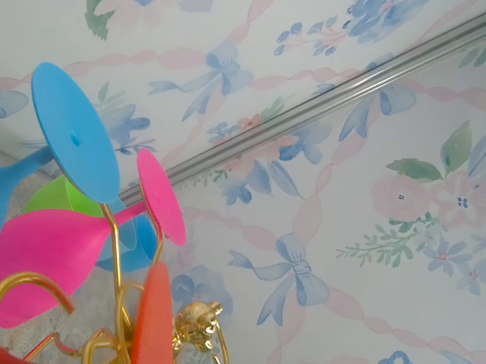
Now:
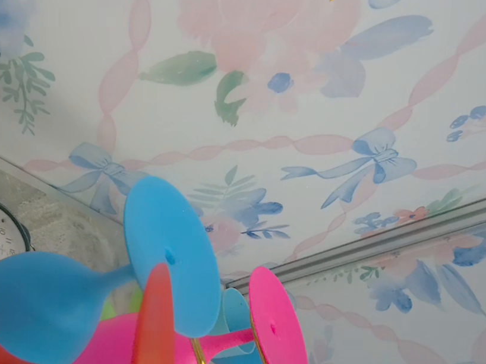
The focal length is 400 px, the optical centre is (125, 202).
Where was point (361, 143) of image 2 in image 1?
[212, 57]
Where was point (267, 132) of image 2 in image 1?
[134, 46]
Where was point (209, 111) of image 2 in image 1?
[80, 24]
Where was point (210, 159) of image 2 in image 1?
[83, 75]
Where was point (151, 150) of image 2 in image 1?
[23, 67]
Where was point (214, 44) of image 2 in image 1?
out of view
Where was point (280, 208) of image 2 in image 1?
[147, 123]
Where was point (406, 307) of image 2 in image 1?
[247, 199]
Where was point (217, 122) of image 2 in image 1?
[88, 35]
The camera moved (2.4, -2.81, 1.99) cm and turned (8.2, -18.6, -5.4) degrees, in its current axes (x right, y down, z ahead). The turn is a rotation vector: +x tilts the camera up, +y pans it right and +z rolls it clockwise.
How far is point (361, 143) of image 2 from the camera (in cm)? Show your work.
In image 1: (212, 57)
Lens distortion: small, but non-square pixels can throw off triangulation
Depth by eye ≈ 57.9 cm
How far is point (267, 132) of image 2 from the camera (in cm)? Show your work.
In image 1: (134, 46)
Lens distortion: small, but non-square pixels can throw off triangulation
Depth by eye ≈ 55.5 cm
